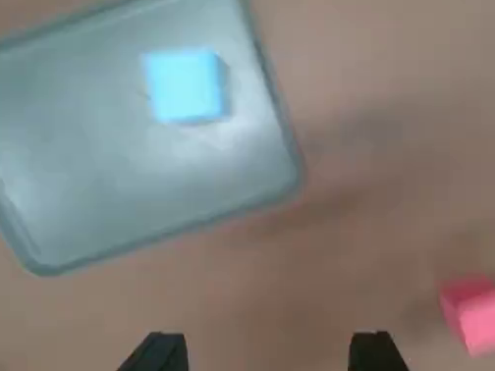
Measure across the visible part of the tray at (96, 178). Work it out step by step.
Physical size ≈ 25.1 cm
Edges: (84, 12), (161, 239)
Size in pixels = √((161 − 84)² + (239 − 12)²) = 240 px
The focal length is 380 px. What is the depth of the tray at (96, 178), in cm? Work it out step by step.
Distance from the camera = focal length × physical size ÷ size in pixels = 380 × 25.1 ÷ 240 = 39.7 cm
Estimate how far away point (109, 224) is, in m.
0.446
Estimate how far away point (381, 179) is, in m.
0.447
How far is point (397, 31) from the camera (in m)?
0.404
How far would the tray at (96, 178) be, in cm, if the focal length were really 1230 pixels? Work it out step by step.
Distance from the camera = focal length × physical size ÷ size in pixels = 1230 × 25.1 ÷ 240 = 128.6 cm
